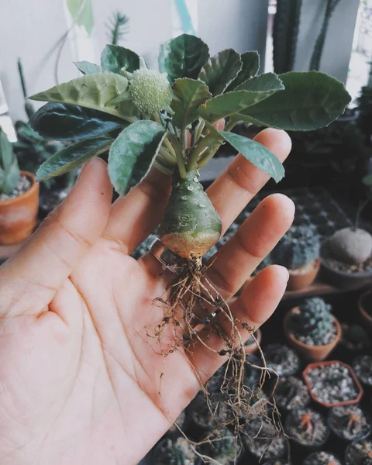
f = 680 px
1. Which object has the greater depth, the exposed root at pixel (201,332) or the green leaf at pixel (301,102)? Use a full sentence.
Comparing the exposed root at pixel (201,332) with the green leaf at pixel (301,102), the object at greater depth is the exposed root.
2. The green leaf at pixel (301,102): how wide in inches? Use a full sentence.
Edge to edge, the green leaf at pixel (301,102) spans 1.0 inches.
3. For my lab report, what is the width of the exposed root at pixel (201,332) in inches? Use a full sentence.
In reality, the exposed root at pixel (201,332) is 1.7 inches wide.
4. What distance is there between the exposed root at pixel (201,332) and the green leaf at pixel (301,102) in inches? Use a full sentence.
As the crow flies, the exposed root at pixel (201,332) to the green leaf at pixel (301,102) is 4.7 inches.
